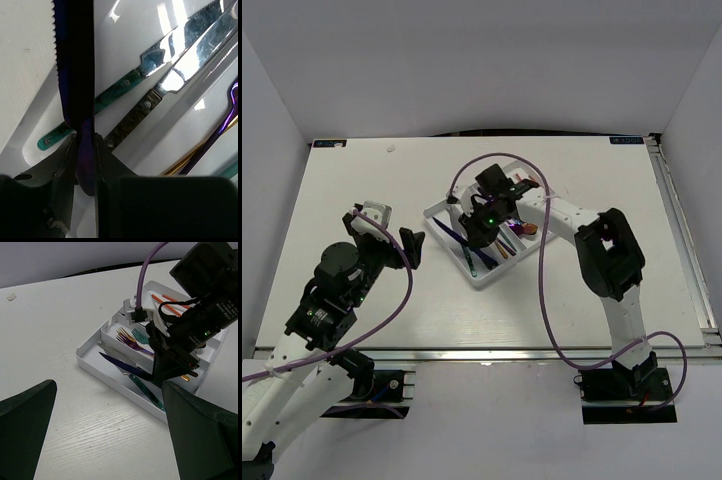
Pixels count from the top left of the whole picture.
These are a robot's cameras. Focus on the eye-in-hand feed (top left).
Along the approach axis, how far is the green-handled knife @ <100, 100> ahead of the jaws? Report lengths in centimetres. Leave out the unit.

4

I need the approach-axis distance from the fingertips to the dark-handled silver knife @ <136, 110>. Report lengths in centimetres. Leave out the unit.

3

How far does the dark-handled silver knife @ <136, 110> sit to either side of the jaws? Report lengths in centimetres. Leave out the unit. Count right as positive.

4

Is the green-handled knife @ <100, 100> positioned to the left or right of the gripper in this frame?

right

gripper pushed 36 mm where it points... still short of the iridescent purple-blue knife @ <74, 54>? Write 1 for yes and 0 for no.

0

